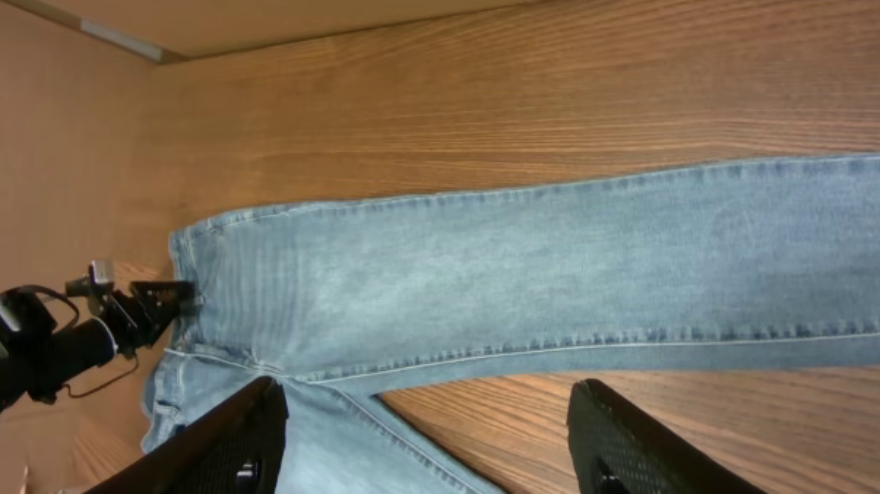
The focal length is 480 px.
How far ahead along the tool axis is the denim from the TCP?
Answer: 26.0 cm more.
From the wrist camera, does the denim show up left or right of the gripper?
Answer: The answer is right.
